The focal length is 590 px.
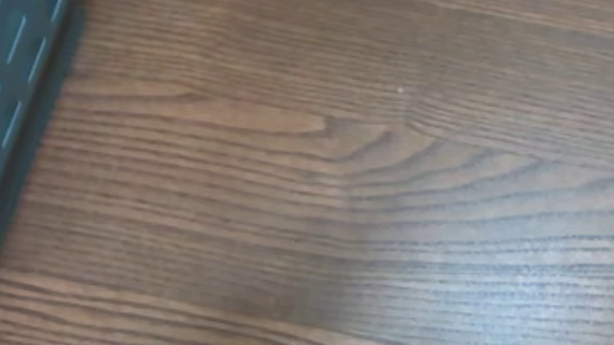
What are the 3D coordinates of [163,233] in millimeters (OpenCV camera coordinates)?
(-80, 36, 353)

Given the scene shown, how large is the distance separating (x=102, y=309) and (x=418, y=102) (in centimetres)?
21.7

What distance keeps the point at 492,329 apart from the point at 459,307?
22mm

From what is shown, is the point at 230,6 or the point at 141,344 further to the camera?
the point at 230,6

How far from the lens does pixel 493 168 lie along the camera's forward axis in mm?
341

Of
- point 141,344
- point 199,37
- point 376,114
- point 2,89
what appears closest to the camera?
point 2,89

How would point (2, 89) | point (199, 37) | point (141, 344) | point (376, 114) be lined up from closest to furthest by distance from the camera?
1. point (2, 89)
2. point (141, 344)
3. point (376, 114)
4. point (199, 37)

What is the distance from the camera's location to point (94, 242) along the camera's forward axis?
1.168ft

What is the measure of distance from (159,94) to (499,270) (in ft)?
0.749

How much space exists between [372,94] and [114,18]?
0.168 metres

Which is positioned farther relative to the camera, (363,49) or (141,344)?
(363,49)

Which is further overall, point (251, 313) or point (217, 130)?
point (217, 130)

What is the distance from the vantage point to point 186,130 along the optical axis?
0.369 m

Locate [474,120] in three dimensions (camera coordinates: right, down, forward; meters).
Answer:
(0.102, -0.032, 0.351)

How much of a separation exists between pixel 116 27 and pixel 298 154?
0.463 ft

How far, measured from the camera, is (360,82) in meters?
0.366

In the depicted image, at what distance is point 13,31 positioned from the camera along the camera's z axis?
0.311 metres

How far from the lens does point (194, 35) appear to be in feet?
1.269

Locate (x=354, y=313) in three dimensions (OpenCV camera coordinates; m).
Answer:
(0.027, 0.079, 0.327)

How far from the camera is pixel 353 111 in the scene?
14.21 inches

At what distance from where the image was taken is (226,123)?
1.206ft

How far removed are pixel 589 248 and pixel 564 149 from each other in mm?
62

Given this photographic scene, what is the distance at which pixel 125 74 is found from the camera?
1.259 ft
